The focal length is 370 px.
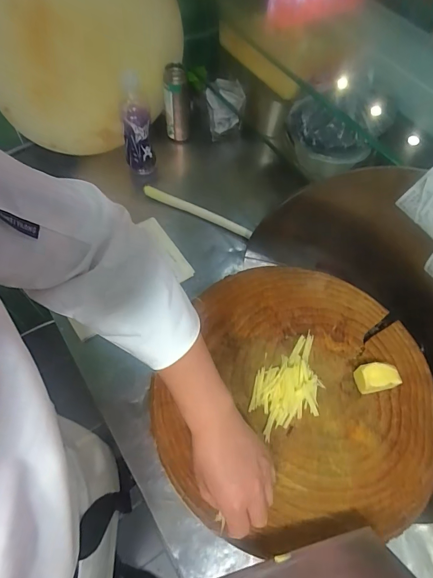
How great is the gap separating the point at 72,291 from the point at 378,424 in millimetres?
440

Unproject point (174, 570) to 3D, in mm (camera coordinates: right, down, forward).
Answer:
(-124, 833, 1093)

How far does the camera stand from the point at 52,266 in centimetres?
31.1

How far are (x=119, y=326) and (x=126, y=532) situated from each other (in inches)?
42.36

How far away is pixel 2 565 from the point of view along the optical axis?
9.77 inches

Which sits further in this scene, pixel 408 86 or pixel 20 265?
pixel 408 86

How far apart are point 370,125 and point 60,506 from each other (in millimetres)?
834

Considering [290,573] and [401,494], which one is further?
[401,494]

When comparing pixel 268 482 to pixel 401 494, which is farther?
pixel 401 494

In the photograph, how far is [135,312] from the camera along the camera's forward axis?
0.367m

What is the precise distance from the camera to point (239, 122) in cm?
90.4

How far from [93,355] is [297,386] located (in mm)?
364

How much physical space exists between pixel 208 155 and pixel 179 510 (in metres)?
0.785

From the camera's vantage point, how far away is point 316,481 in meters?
0.476

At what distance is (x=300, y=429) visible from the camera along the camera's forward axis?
20.01 inches

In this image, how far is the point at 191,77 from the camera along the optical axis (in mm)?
891

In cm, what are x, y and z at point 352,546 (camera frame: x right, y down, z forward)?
(14.6, 27.7, 39.6)

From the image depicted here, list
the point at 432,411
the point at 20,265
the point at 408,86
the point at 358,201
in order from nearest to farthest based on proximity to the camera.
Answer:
the point at 20,265
the point at 432,411
the point at 358,201
the point at 408,86

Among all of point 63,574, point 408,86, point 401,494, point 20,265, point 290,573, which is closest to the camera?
point 20,265

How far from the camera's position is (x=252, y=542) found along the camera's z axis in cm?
44.0

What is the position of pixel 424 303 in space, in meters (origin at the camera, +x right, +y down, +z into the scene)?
(0.388, 0.028, 0.689)

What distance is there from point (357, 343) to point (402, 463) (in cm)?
17.2

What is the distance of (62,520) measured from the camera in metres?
0.316
